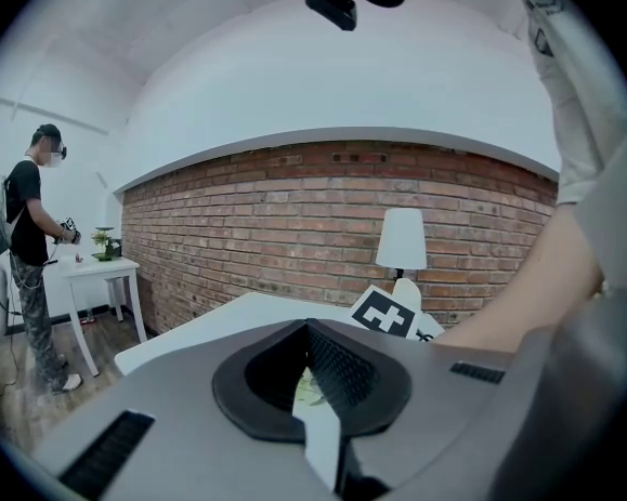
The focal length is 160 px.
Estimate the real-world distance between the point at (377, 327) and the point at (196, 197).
Straight line: 42.9 inches.
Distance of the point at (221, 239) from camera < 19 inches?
no
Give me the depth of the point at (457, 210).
Estimated at 21.1 inches.
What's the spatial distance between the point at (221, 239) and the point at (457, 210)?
Roughly 43.6 inches in a straight line.
